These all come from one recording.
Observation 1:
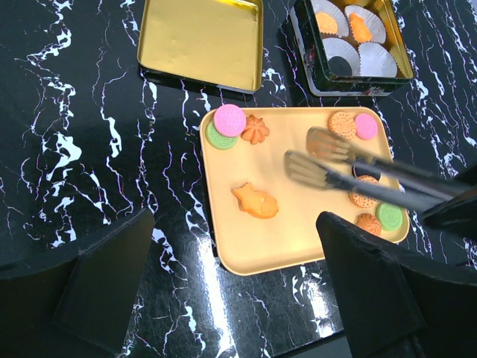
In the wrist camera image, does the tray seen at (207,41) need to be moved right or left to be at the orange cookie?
right
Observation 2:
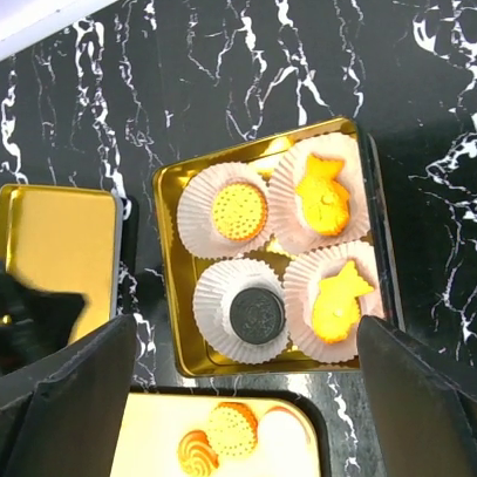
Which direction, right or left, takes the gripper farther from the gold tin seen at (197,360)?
right
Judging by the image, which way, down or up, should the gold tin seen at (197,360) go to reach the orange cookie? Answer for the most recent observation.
up
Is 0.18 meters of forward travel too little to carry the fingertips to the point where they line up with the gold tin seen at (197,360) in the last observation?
No
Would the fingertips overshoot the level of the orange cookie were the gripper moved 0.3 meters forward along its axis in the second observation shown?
Yes
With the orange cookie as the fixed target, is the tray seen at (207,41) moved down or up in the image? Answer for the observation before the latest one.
down
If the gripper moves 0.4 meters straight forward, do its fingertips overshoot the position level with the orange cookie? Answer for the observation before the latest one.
Yes
